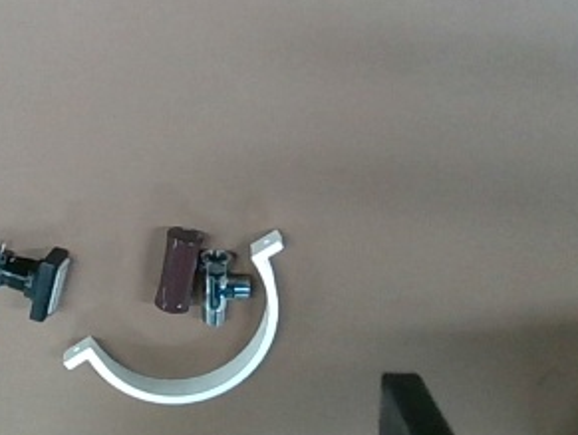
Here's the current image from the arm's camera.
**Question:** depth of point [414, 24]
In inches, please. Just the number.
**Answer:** 22.7

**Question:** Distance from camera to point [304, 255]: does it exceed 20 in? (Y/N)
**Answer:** Y

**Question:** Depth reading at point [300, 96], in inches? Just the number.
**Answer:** 22.9

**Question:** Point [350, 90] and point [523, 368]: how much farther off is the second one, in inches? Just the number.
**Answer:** 4.2

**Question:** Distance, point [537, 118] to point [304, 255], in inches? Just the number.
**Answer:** 8.3

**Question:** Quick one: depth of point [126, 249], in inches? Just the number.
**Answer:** 23.9

